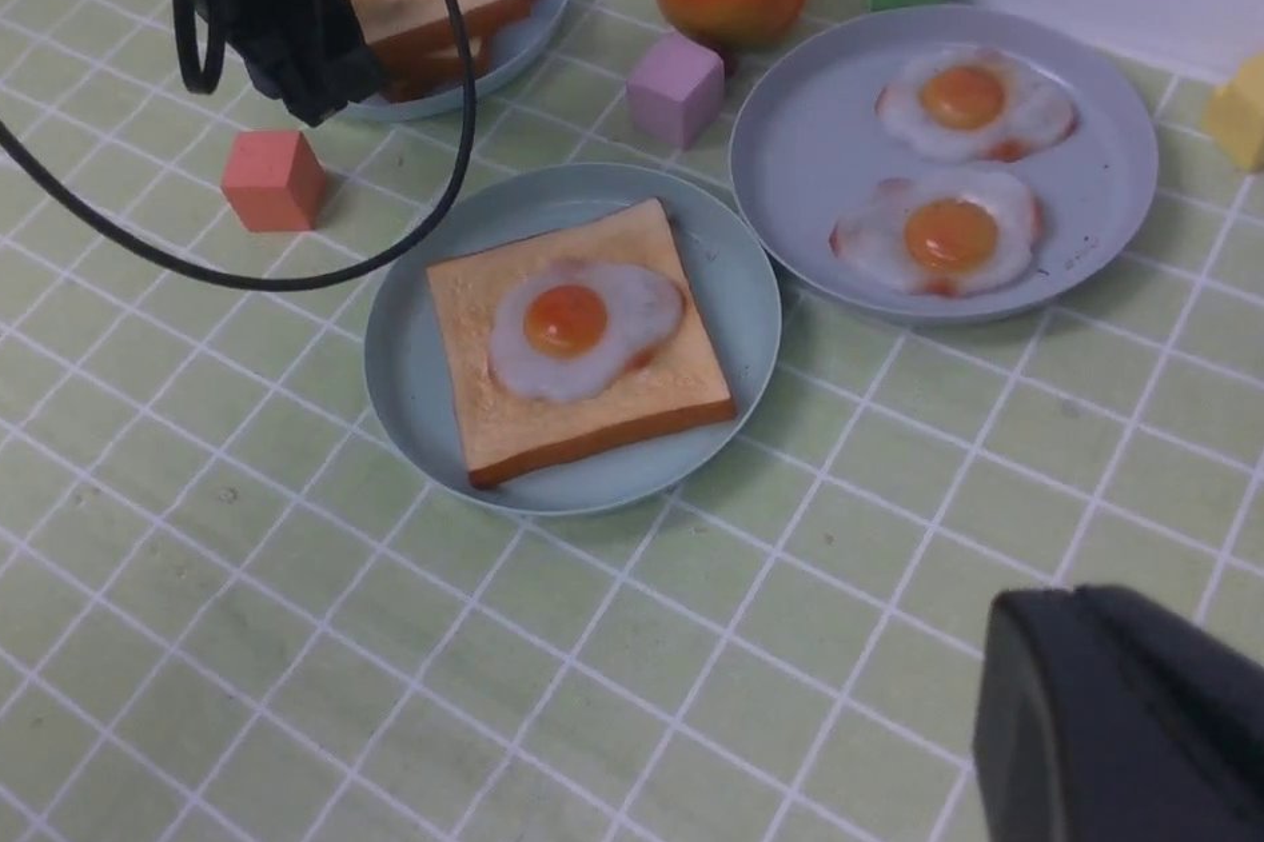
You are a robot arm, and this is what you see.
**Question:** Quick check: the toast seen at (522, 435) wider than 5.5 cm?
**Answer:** Yep.

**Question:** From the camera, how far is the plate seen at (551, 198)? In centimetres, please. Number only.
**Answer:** 59.9

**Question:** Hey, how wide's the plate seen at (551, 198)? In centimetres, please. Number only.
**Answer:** 18.8

